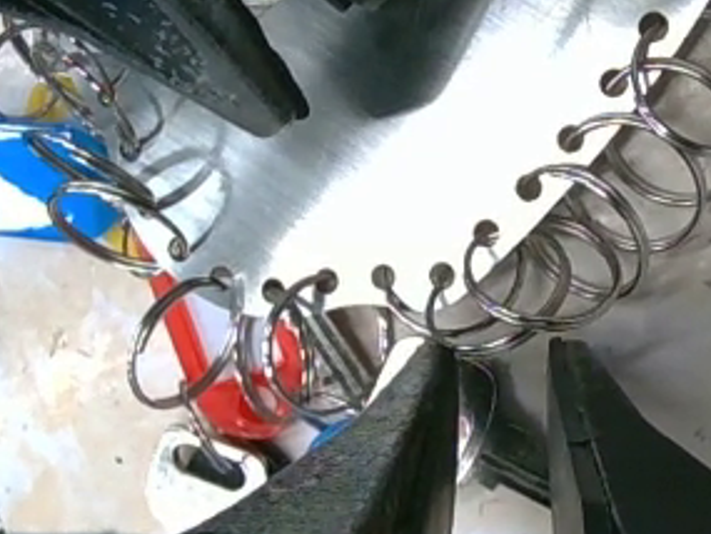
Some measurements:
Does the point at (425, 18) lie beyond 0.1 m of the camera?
yep
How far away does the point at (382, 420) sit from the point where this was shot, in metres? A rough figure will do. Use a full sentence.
The point at (382, 420) sits 0.11 m from the camera.
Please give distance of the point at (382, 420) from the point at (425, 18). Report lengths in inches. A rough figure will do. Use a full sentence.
A string stretched from the point at (382, 420) to the point at (425, 18) would measure 3 in.
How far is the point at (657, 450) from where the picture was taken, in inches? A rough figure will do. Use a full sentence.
The z-distance from the camera to the point at (657, 450) is 4 in.
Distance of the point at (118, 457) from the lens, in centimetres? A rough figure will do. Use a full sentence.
The distance between the lens and the point at (118, 457) is 19 cm.
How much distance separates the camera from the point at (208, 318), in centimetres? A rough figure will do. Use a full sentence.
The point at (208, 318) sits 18 cm from the camera.
